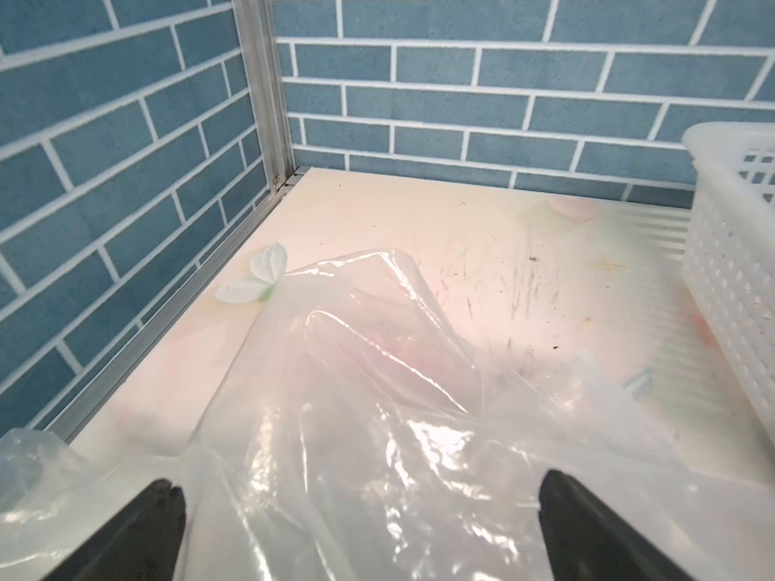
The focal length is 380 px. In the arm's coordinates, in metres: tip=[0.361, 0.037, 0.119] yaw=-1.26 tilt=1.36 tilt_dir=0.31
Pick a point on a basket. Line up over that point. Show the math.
Basket: pixel (743, 269)
Spot straight below the gripper: below the image
Offset right in the image ≈ 0.224 m
Offset up in the image ≈ 0.129 m
Image right, in the arm's axes = (cos(yaw), sin(yaw)) = (cos(-1.26), sin(-1.26)) = (0.306, -0.952)
Image up, in the arm's axes = (-sin(yaw), cos(yaw)) = (0.952, 0.306)
Move = offset right * image right + offset up * image up = 0.224 * (0.306, -0.952) + 0.129 * (0.952, 0.306) = (0.191, -0.174) m
Goal = tip + move = (0.361, 0.037) + (0.191, -0.174) = (0.552, -0.137) m
Distance to move = sqrt(0.191^2 + (-0.174)^2) = 0.258 m
Lined up to begin with (within 0.02 m)? 0.258 >= 0.02, so no
